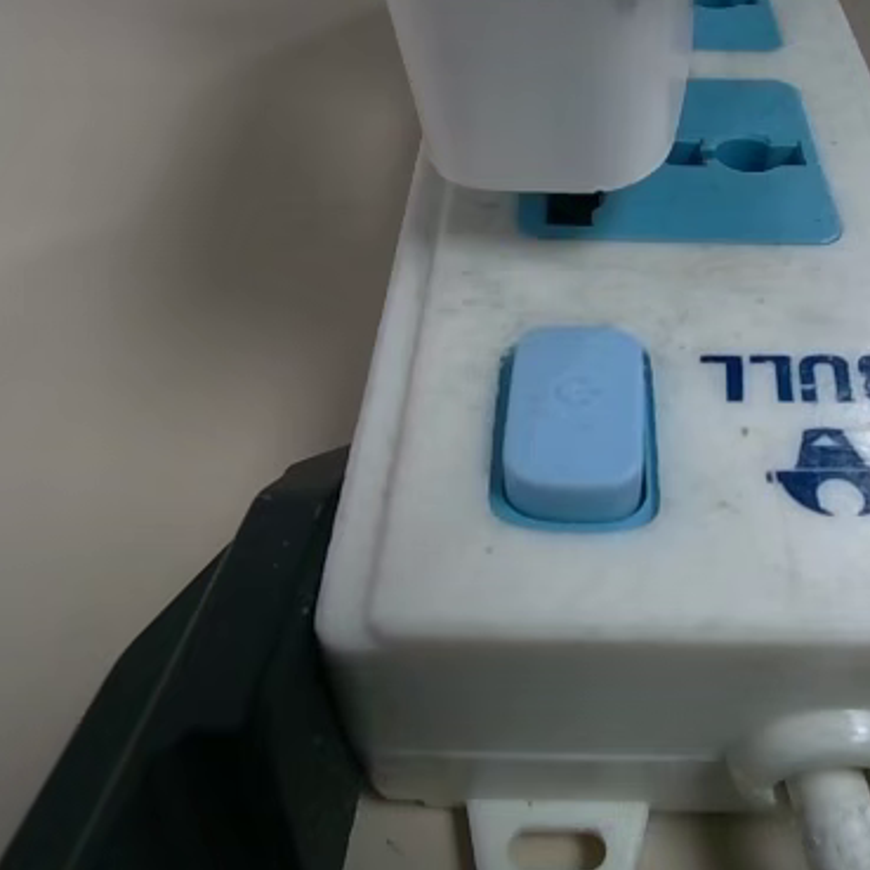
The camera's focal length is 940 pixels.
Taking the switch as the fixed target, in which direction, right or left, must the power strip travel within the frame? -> Left
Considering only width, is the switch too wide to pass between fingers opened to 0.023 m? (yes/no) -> No
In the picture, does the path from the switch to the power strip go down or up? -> Down
